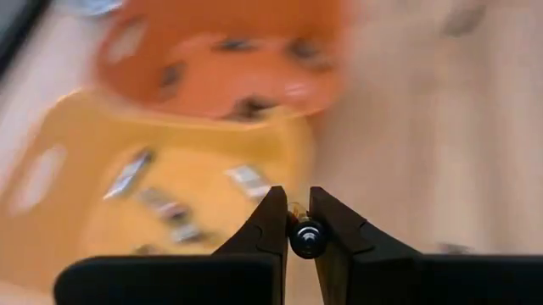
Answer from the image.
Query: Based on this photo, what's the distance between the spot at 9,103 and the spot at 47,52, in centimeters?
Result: about 8 cm
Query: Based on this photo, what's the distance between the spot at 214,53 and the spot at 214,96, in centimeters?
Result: about 6 cm
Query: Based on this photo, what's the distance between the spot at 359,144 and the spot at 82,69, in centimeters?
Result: about 33 cm
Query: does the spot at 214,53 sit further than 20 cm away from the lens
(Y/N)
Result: Y
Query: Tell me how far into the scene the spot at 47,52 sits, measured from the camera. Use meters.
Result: about 0.35 m
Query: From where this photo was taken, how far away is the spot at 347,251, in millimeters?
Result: about 62 mm
